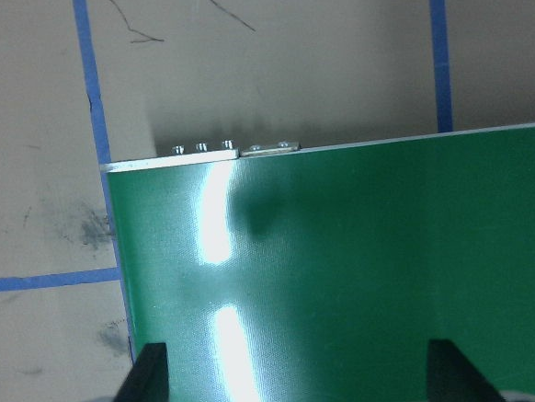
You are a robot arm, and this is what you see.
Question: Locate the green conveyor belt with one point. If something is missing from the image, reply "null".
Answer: [378, 269]

